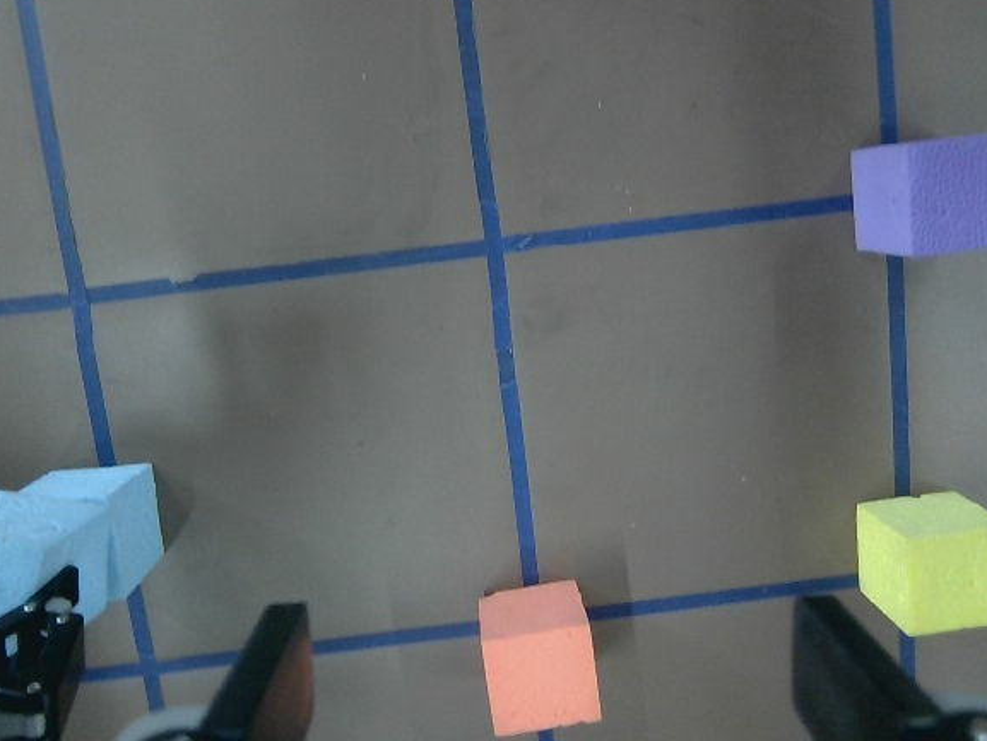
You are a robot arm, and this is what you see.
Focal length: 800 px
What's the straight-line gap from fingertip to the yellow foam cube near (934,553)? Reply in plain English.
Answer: 0.368 m.
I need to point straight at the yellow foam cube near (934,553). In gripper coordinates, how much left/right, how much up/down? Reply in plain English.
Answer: Move the gripper 0.233 m to the right and 0.095 m down.
